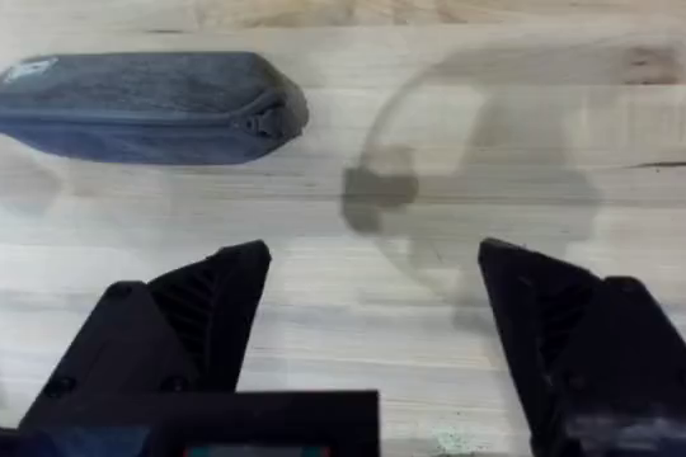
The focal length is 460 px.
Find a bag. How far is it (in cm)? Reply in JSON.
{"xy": [137, 92], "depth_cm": 29.7}
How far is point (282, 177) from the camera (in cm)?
38.4
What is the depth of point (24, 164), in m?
0.409
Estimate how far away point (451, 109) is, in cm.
35.7
